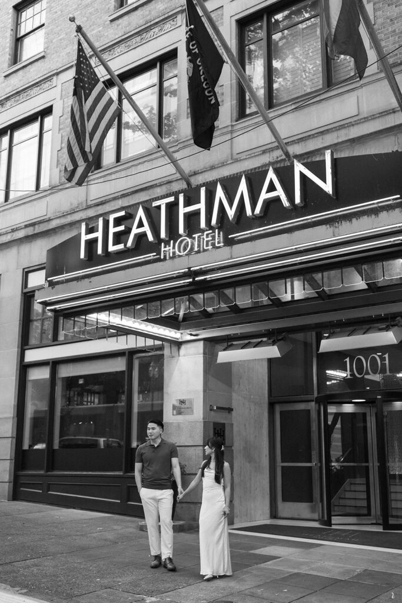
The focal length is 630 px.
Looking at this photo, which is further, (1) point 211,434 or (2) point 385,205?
(1) point 211,434

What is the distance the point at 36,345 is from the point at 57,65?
7743mm

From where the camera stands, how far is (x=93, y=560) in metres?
8.74

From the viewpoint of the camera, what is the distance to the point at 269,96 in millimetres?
13078

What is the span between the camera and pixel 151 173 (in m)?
14.3

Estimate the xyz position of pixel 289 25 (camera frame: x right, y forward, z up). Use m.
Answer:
(1.87, 13.25, 5.84)

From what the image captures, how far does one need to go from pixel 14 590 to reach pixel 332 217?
20.1 feet

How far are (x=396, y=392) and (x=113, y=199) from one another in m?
7.76

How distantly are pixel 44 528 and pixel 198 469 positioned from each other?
3.01 meters

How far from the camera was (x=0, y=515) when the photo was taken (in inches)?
517

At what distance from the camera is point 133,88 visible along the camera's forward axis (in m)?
15.8

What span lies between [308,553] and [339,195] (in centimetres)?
531

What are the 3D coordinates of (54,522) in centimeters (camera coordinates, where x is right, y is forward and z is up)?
(-285, 1220, -430)

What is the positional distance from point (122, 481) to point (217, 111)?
7874 millimetres

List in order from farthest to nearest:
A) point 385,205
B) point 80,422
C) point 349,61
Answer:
point 80,422 → point 349,61 → point 385,205

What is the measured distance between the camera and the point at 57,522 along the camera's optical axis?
40.3ft

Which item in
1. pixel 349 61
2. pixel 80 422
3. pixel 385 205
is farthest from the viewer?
pixel 80 422

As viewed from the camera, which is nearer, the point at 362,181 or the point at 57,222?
the point at 362,181

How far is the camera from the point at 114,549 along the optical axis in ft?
31.6

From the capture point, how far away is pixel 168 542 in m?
8.12

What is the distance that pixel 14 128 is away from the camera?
18.4 meters

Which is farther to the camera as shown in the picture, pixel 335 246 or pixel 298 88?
pixel 298 88

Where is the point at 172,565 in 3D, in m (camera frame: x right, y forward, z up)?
(-0.37, 8.06, -3.39)
